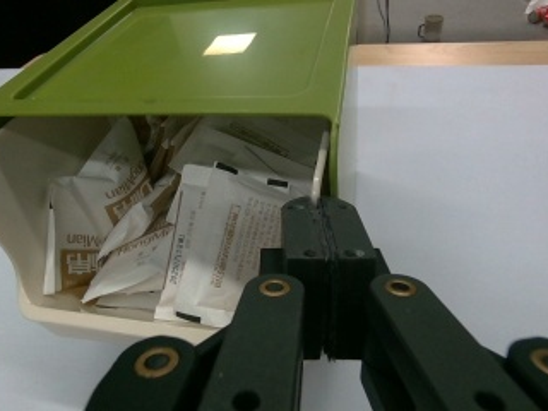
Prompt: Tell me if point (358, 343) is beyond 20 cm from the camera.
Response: no

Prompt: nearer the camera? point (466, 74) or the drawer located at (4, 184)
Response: drawer located at (4, 184)

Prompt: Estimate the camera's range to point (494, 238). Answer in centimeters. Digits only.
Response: 21.8

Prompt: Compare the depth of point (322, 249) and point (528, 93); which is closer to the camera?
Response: point (322, 249)

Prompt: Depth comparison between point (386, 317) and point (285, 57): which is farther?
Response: point (285, 57)

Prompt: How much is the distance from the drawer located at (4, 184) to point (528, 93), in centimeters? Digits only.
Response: 37.0

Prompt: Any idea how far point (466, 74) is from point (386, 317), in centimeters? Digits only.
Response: 34.8

